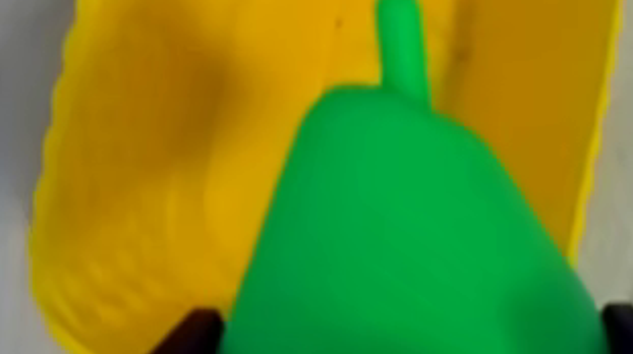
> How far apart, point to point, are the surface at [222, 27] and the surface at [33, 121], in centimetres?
11 centimetres.
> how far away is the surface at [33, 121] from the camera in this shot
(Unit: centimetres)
37 centimetres.
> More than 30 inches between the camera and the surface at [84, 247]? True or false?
False.
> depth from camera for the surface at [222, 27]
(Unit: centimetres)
36 centimetres.
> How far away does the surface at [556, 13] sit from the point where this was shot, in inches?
12 inches.
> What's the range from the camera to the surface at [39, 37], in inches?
15 inches.
